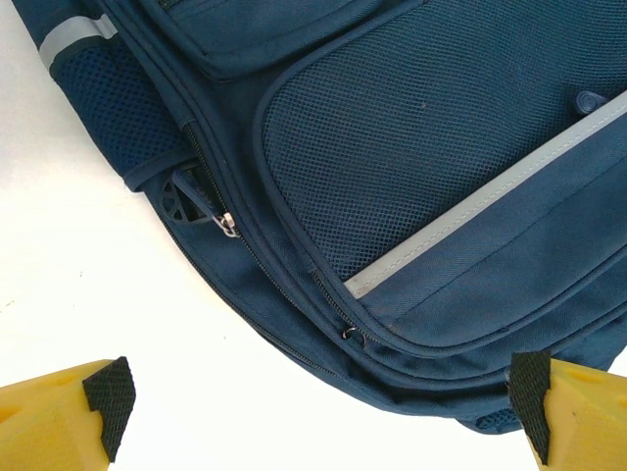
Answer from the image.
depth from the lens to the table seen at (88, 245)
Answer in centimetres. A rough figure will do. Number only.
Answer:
22
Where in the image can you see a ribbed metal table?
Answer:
not in frame
